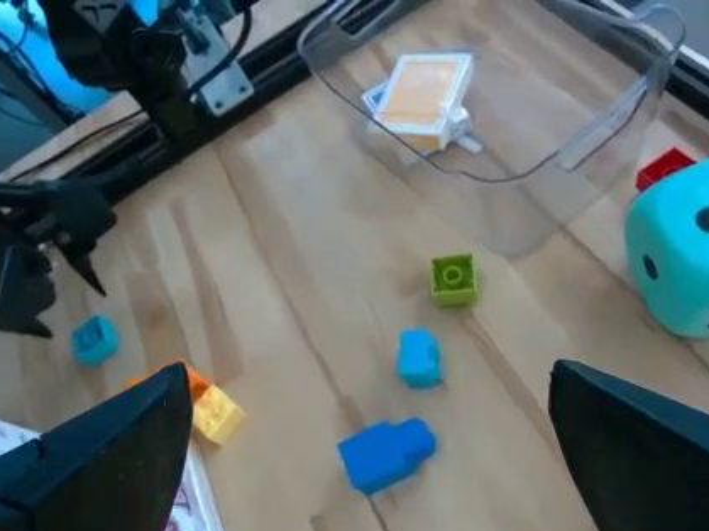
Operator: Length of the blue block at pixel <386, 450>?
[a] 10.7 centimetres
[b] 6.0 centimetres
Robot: b
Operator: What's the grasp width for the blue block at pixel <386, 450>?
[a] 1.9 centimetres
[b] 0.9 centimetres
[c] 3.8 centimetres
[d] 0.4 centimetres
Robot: c
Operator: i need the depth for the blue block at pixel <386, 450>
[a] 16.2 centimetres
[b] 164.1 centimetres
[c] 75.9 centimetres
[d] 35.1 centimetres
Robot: d
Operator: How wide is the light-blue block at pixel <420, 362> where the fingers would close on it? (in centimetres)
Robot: 3.2 centimetres
